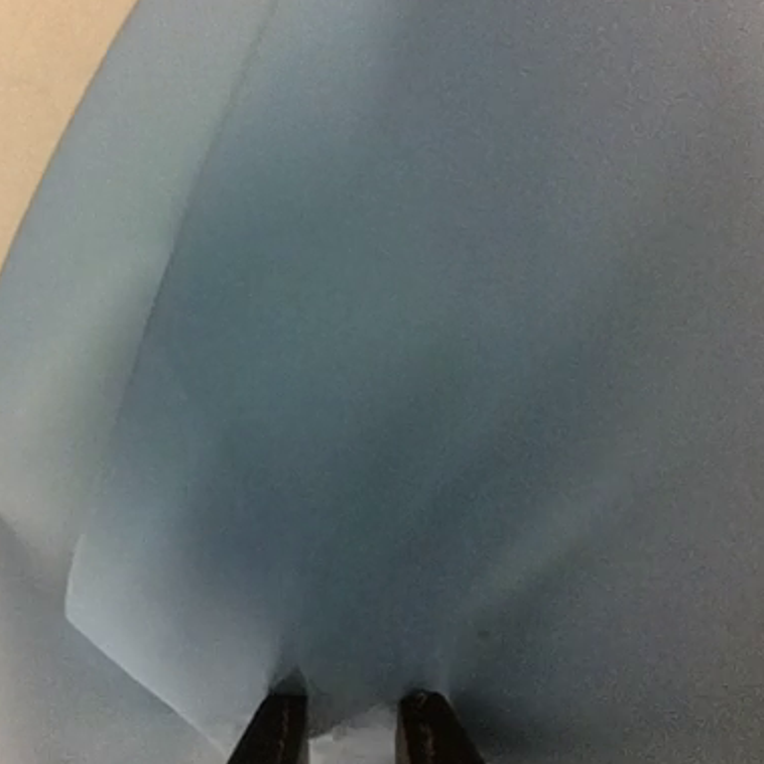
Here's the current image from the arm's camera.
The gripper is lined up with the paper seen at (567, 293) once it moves 1.0 in right and 2.4 in up.
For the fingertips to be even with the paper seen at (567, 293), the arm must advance 0.6 in.
